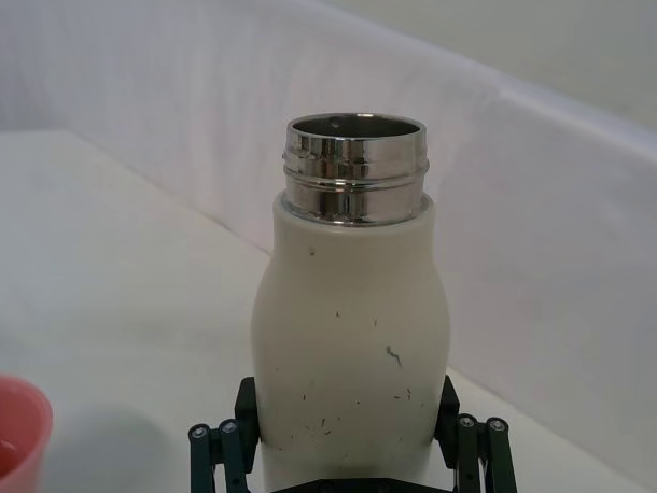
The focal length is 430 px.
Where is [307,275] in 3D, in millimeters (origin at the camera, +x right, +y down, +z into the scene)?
(-6, 8, 119)

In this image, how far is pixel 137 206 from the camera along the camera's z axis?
22.49 inches

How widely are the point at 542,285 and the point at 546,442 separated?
0.169 meters

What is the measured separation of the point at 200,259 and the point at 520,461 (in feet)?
1.320

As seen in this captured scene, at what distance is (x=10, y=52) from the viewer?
69.4 cm

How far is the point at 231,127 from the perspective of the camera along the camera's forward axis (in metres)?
0.525

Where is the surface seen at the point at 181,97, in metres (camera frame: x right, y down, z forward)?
(-0.190, -0.193, 0.550)

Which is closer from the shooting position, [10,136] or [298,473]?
[298,473]

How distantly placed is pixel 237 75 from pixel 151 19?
150mm

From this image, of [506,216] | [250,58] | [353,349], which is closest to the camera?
[353,349]

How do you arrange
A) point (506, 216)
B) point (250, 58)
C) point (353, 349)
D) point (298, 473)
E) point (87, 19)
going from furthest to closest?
point (87, 19)
point (250, 58)
point (506, 216)
point (298, 473)
point (353, 349)

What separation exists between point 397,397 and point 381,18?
1.520ft

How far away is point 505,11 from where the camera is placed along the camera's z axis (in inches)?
17.14

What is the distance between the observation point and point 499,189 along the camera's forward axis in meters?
0.394

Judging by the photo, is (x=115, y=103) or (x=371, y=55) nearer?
(x=371, y=55)

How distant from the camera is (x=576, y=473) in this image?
407 mm

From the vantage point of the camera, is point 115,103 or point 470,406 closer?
point 470,406

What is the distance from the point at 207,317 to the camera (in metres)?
0.432

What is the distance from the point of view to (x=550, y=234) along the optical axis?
38.4 cm

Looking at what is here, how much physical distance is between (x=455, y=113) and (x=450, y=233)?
115 mm

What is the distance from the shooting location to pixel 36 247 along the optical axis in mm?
439

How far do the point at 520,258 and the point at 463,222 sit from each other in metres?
0.063

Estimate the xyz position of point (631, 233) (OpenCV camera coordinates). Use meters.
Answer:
(0.255, -0.011, 0.354)
